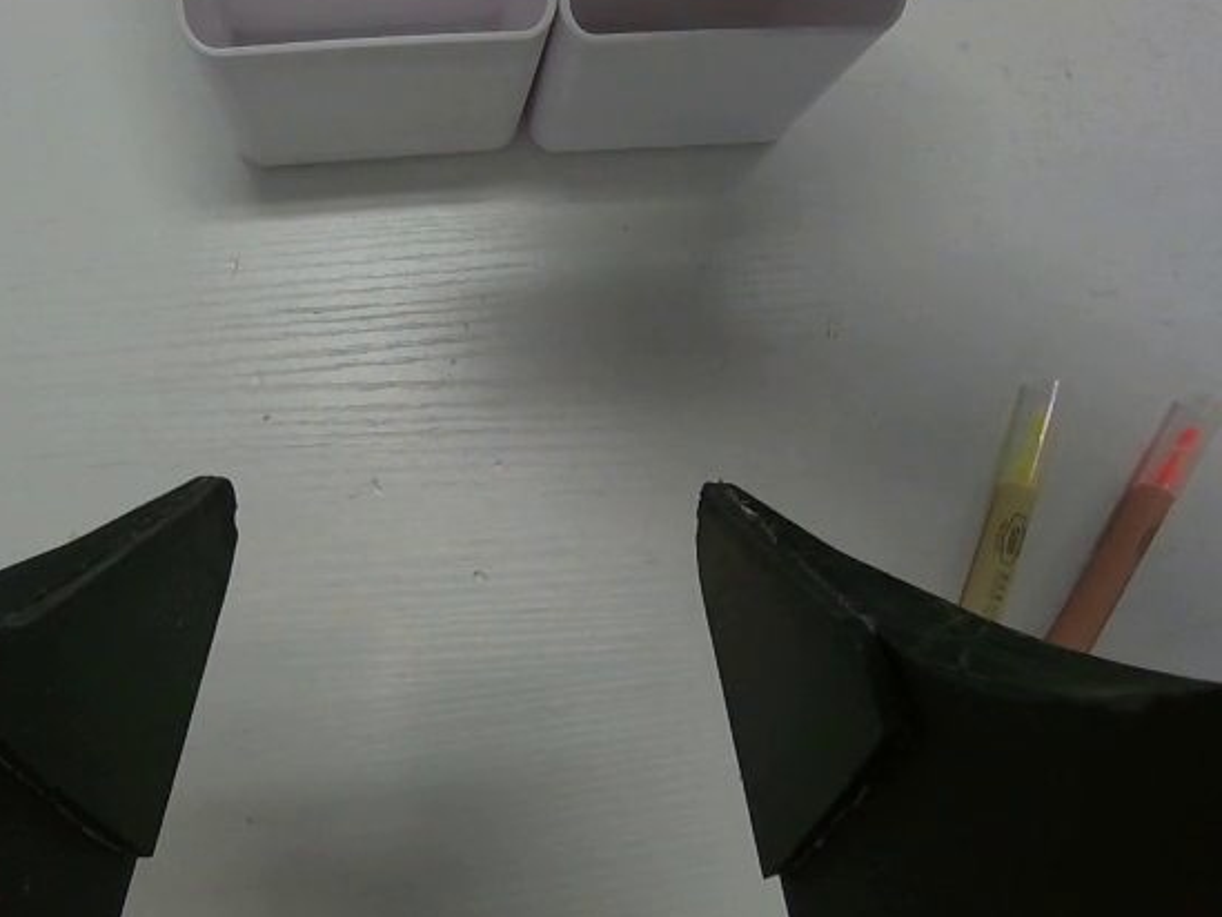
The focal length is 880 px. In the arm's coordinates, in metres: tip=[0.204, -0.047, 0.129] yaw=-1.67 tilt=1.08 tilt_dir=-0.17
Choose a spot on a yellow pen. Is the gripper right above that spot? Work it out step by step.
Yellow pen: pixel (1031, 426)
Where the gripper would land: (428, 530)
Gap right in the image: about 0.202 m
Gap up in the image: about 0.036 m
Image right, in the arm's axes = (cos(yaw), sin(yaw)) = (cos(-1.67), sin(-1.67)) = (-0.099, -0.995)
Image up, in the arm's axes = (-sin(yaw), cos(yaw)) = (0.995, -0.099)
Move = gap right * image right + gap up * image up = 0.202 * (-0.099, -0.995) + 0.036 * (0.995, -0.099) = (0.016, -0.205) m
New position = tip + move = (0.204, -0.047) + (0.016, -0.205) = (0.220, -0.252) m
Distance to move = sqrt(0.016^2 + (-0.205)^2) = 0.206 m
Lined up (within 0.02 m)? 0.206 >= 0.02, so no
